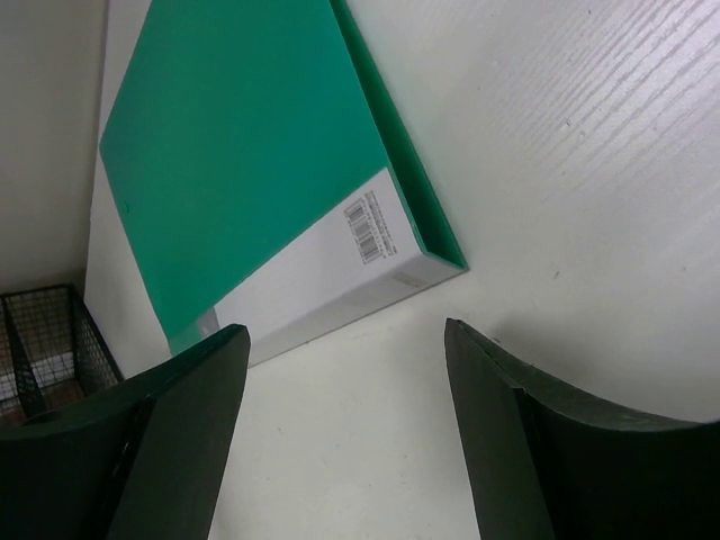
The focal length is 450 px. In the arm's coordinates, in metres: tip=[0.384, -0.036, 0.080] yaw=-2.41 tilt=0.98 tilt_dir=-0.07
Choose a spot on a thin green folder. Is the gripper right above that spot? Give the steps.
Thin green folder: at (253, 115)
Going straight down, the gripper lands at: (448, 295)
Offset right in the picture ≈ -0.109 m
Offset up in the picture ≈ 0.081 m
Picture right, in the arm's axes = (cos(yaw), sin(yaw)) = (cos(-2.41), sin(-2.41)) = (-0.744, -0.668)
Picture up, in the arm's axes = (-sin(yaw), cos(yaw)) = (0.668, -0.744)
Move = offset right × picture right + offset up × picture up = -0.109 × (-0.744, -0.668) + 0.081 × (0.668, -0.744) = (0.135, 0.013) m
Target = tip + move = (0.384, -0.036) + (0.135, 0.013) = (0.519, -0.023) m
Length of the move = √(0.135² + 0.013²) = 0.136 m
Lined up (within 0.02 m)? 0.136 ≥ 0.02, so no
